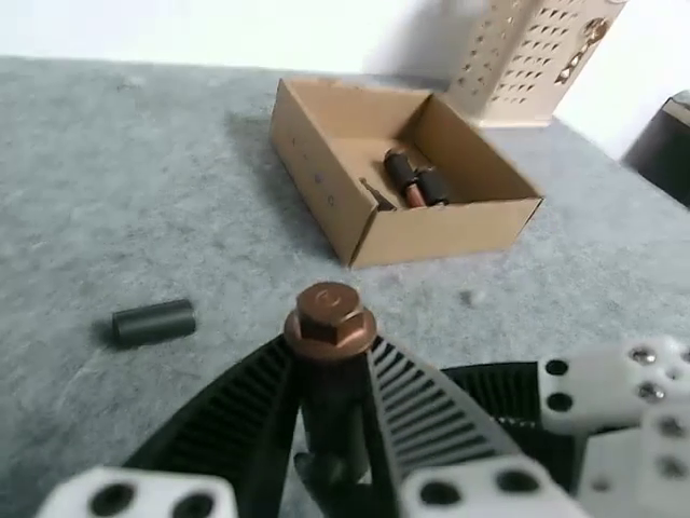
- What does the copper bolt located at (329, 328) measure across? A rough figure will do.
- 2 cm, roughly.
- Depth reading at the copper bolt located at (329, 328)? A rough figure will do.
- Maybe 11 cm.
- Which one is deeper in the image, the cardboard box located at (334, 128) or the cream perforated container located at (528, 49)?
- The cream perforated container is deeper.
